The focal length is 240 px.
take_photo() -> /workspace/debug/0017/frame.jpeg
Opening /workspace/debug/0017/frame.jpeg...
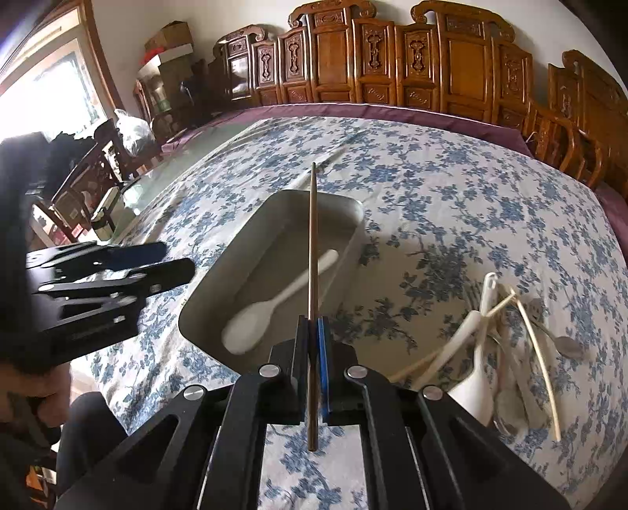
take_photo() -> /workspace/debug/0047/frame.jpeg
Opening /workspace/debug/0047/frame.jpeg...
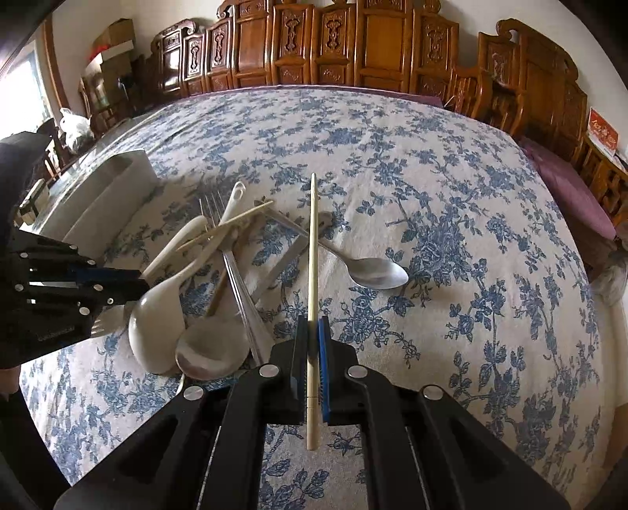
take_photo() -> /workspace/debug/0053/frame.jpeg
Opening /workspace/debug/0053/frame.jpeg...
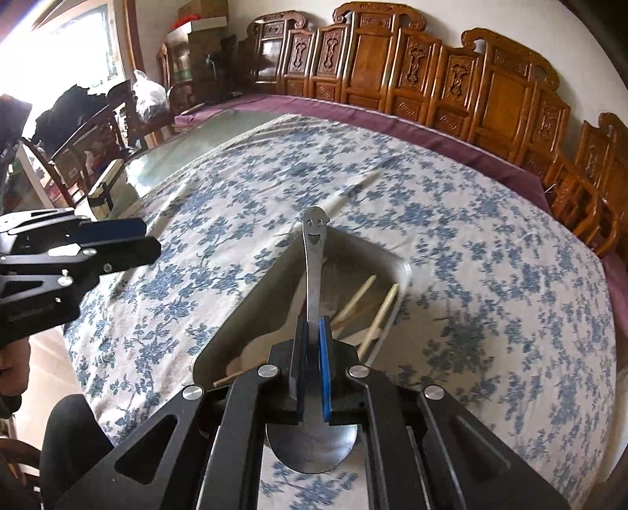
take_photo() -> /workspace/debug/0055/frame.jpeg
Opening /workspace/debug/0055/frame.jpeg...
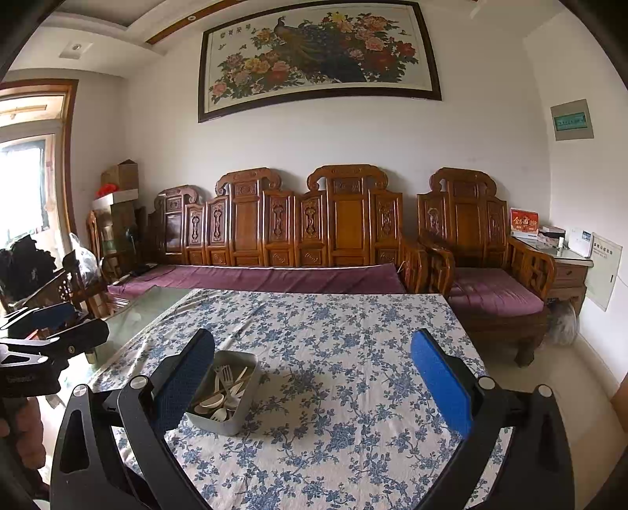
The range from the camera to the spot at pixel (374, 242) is 1482 millimetres.
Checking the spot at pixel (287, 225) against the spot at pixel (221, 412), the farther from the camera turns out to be the spot at pixel (287, 225).
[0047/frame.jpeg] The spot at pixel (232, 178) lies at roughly 251 millimetres from the camera.
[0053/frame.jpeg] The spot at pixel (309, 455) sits 83 millimetres from the camera.
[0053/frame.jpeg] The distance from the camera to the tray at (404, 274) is 227 millimetres.
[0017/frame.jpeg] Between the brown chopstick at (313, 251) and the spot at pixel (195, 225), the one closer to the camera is the brown chopstick at (313, 251).
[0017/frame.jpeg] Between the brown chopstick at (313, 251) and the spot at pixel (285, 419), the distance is 101 millimetres.
